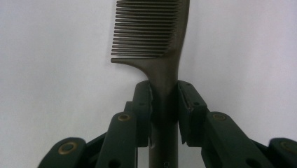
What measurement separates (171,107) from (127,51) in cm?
4.0

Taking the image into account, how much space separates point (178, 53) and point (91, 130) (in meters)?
0.08

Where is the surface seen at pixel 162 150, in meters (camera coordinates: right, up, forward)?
(0.008, -0.035, 0.081)

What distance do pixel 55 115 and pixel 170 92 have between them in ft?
0.27

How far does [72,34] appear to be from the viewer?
0.11m

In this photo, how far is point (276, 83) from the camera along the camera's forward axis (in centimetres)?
11.3

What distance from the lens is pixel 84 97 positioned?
0.11 metres

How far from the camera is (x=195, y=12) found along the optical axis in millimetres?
112

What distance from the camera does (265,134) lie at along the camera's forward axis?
4.38 inches

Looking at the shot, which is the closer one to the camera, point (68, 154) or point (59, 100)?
point (68, 154)

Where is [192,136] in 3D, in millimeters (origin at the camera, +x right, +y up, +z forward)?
(21, -25, 72)

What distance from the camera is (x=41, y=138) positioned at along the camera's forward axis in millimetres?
103

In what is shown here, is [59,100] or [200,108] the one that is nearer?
[200,108]

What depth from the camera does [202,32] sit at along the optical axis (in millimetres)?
112

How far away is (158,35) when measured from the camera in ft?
0.28

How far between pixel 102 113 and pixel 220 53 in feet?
0.31
